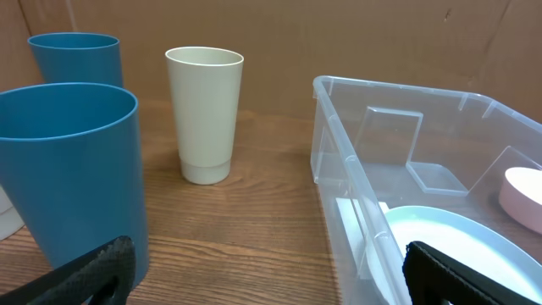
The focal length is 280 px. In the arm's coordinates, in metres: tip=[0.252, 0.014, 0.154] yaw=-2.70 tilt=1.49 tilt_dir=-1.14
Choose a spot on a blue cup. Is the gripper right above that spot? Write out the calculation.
Blue cup: pixel (78, 56)
Spot straight below the gripper: below the image
Offset right in the image ≈ -0.207 m
Offset up in the image ≈ 0.237 m
Image right, in the arm's axes = (cos(yaw), sin(yaw)) = (cos(-2.70), sin(-2.70)) = (-0.904, -0.427)
Image up, in the arm's axes = (-sin(yaw), cos(yaw)) = (0.427, -0.904)
Move = offset right × image right + offset up × image up = -0.207 × (-0.904, -0.427) + 0.237 × (0.427, -0.904) = (0.288, -0.126) m
Target = tip + move = (0.252, 0.014) + (0.288, -0.126) = (0.540, -0.112) m
Distance to move = √(0.288² + (-0.126)²) = 0.314 m
Lined up (within 0.02 m)? 0.314 ≥ 0.02, so no
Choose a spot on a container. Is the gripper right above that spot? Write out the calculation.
Container: pixel (418, 146)
Spot straight below the gripper: below the image
Offset right in the image ≈ 0.259 m
Offset up in the image ≈ 0.330 m
Image right, in the arm's axes = (cos(yaw), sin(yaw)) = (cos(-2.70), sin(-2.70)) = (-0.904, -0.427)
Image up, in the arm's axes = (-sin(yaw), cos(yaw)) = (0.427, -0.904)
Move = offset right × image right + offset up × image up = 0.259 × (-0.904, -0.427) + 0.330 × (0.427, -0.904) = (-0.093, -0.409) m
Target = tip + move = (0.252, 0.014) + (-0.093, -0.409) = (0.159, -0.395) m
Distance to move = √((-0.093)² + (-0.409)²) = 0.419 m
Lined up (within 0.02 m)? 0.419 ≥ 0.02, so no
